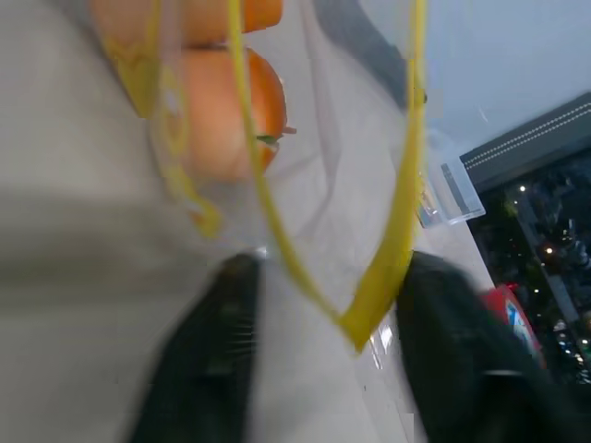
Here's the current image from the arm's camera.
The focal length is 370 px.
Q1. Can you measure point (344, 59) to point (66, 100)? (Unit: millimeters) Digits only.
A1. 336

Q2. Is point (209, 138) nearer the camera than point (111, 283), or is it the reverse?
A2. point (111, 283)

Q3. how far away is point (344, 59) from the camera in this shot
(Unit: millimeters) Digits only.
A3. 394

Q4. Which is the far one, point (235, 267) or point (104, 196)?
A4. point (104, 196)

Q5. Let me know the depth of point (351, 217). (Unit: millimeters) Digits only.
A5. 244

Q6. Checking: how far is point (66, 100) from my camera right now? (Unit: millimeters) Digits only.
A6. 118

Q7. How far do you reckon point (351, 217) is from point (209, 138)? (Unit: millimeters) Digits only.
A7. 140

